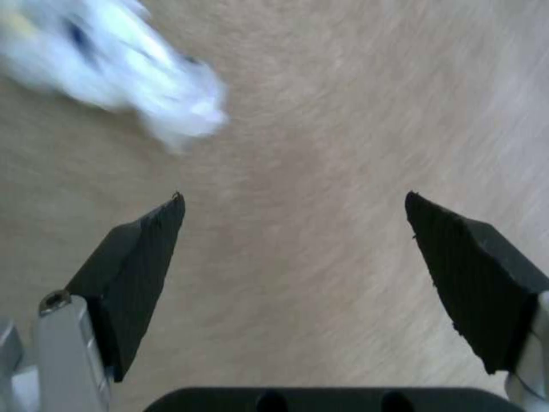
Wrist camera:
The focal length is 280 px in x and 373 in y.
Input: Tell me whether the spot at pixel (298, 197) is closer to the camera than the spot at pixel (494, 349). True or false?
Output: False.
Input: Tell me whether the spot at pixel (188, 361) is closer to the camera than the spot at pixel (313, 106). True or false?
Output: True.
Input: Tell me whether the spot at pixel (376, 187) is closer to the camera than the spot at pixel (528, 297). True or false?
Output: False.
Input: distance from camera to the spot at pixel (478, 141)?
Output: Approximately 0.328m.
